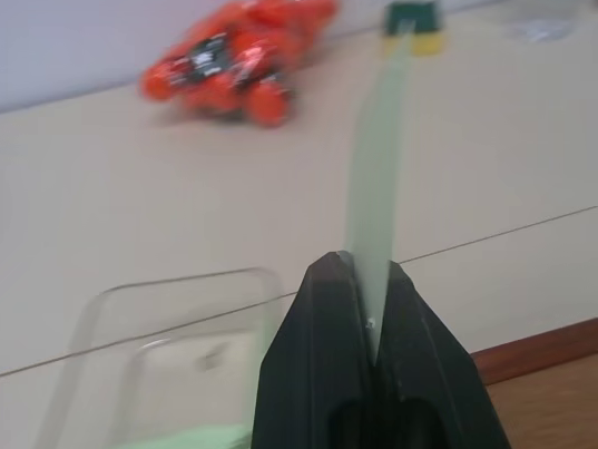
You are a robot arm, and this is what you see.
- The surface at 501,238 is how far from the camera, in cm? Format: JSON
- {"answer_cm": 29.9}
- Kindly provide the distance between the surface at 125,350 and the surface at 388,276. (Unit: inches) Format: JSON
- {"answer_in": 9.7}
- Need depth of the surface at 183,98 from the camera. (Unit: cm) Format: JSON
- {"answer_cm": 46.1}
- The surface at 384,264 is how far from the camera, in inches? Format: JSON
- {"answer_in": 3.0}
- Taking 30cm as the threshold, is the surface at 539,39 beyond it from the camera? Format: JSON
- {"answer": true}
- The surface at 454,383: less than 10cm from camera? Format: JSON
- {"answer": true}
